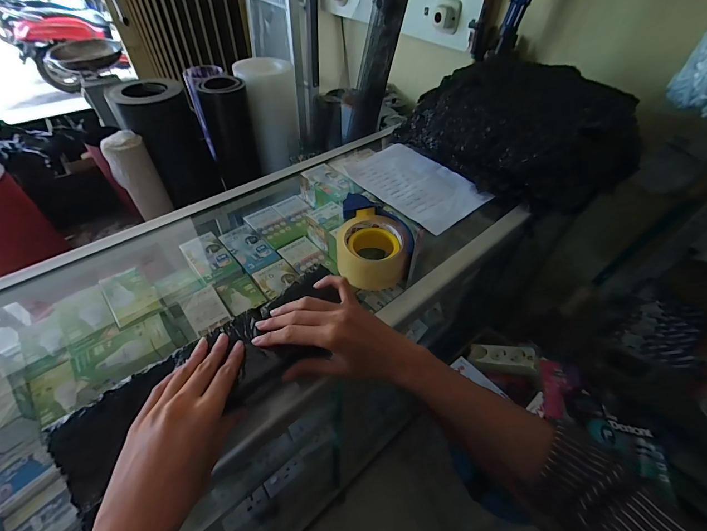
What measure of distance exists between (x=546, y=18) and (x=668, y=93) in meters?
0.42

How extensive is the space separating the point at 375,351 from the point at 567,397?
664 millimetres

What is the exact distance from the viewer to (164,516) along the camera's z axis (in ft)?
0.65

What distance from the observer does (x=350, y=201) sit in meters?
0.48

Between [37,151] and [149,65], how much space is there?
977mm

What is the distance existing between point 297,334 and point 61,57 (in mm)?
1790

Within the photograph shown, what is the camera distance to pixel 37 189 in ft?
4.04

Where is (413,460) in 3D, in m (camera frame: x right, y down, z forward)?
(0.225, 0.734, 1.196)

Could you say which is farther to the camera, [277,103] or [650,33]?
[277,103]

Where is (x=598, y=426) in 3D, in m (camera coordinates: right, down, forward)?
(0.493, 0.323, 0.639)

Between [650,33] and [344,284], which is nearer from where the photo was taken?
[344,284]

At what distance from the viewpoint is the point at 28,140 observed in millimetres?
1343

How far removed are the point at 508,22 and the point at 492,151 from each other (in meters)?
0.62

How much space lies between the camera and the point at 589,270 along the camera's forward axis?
1149mm

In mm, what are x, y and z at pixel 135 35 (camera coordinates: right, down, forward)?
(-1213, -1282, 1772)

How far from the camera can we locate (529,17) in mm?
984

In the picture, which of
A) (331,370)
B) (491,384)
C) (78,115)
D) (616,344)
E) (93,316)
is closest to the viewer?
(331,370)

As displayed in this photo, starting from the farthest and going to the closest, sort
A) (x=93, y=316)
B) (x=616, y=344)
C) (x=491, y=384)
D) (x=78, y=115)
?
(x=78, y=115)
(x=616, y=344)
(x=491, y=384)
(x=93, y=316)

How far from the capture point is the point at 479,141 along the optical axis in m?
0.60

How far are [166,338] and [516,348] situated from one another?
77.5 cm

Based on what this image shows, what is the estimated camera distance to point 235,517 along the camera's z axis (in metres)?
0.62

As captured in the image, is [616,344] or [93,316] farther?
[616,344]

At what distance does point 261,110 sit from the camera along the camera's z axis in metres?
1.29
